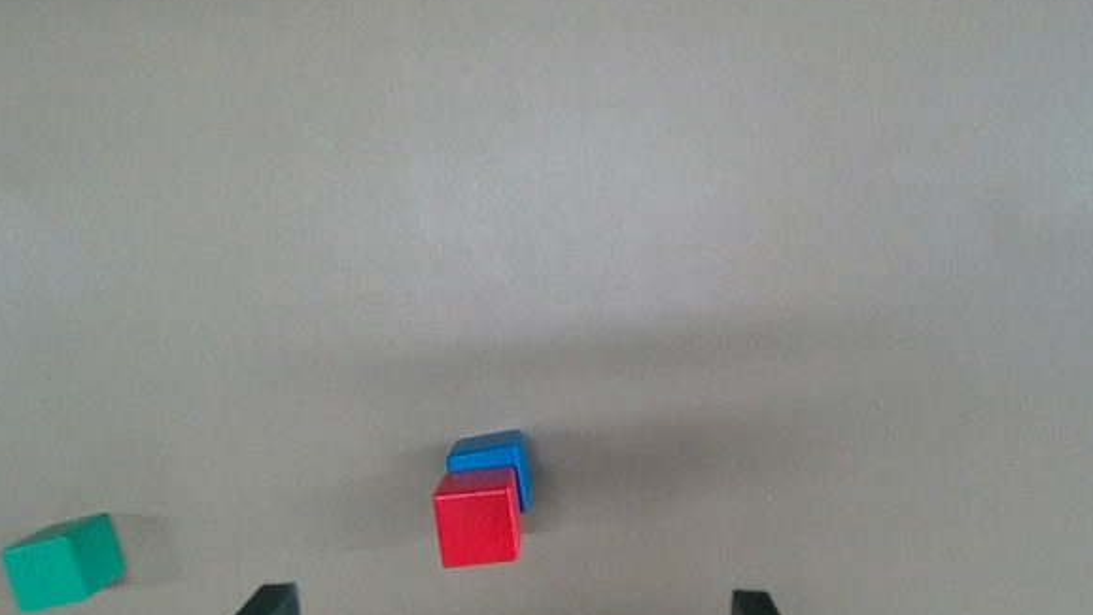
Prompt: Does the red block measure less than 9 cm from side to side? (yes/no)
Response: Yes

